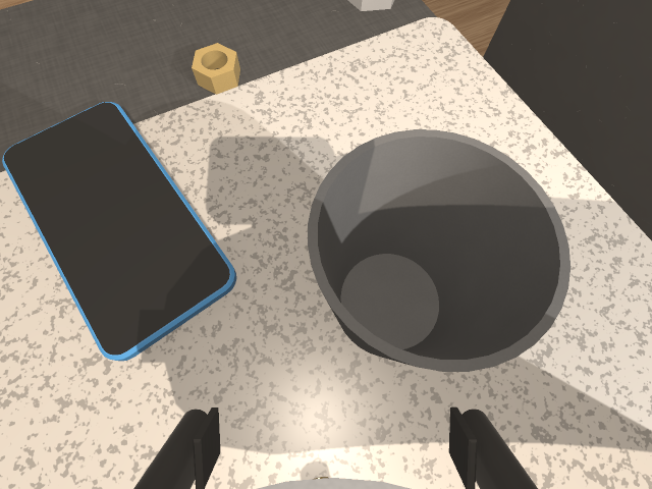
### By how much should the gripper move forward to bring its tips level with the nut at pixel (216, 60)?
15.7 cm

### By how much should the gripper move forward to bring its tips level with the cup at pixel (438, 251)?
7.8 cm

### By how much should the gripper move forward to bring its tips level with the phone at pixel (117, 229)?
9.4 cm

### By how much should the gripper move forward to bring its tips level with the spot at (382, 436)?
5.9 cm

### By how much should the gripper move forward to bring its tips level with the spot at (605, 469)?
5.6 cm

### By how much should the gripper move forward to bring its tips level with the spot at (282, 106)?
14.9 cm

